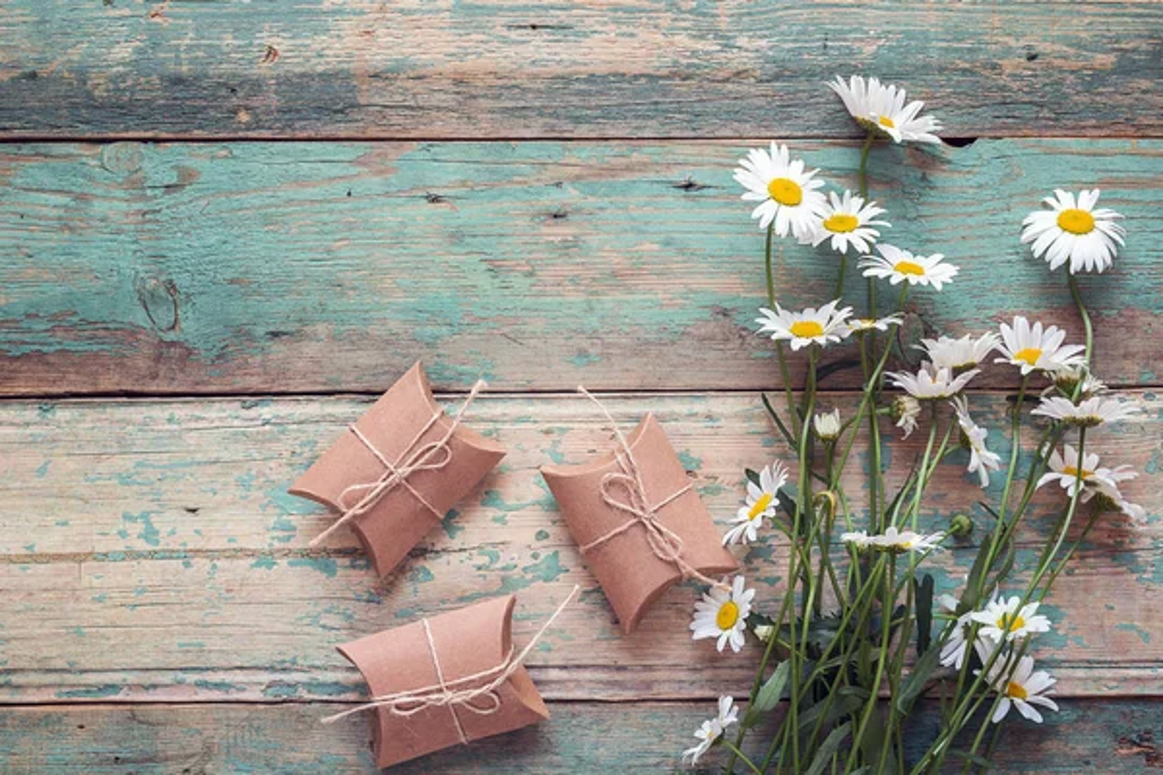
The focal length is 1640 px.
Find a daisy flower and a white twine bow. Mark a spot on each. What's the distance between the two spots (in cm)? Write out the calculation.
Daisy flower: at (886, 111), depth ≈ 71.8 cm
White twine bow: at (448, 686), depth ≈ 69.2 cm
Gap in the image plane ≈ 31.1 cm
Depth gap = 71.8 - 69.2 = 2.6 cm
Distance = √(gap in the image plane² + depth gap²) = √(31.1² + 2.6²) = 31.2 cm
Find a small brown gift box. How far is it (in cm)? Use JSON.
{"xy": [628, 529], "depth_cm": 70.3}
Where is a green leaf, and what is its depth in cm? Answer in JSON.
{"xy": [923, 613], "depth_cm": 68.6}
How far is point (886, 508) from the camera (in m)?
0.72
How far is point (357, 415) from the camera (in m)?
0.73
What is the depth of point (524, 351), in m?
0.73
